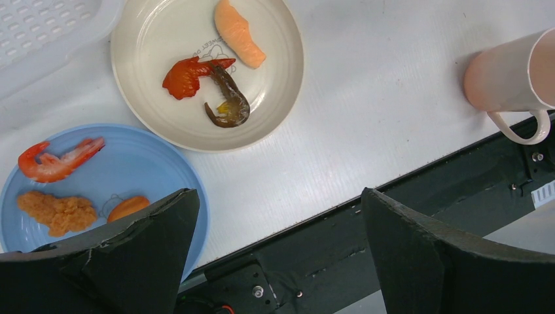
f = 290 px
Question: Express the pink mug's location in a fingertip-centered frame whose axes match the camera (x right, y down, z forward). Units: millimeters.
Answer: (260, -114, 168)

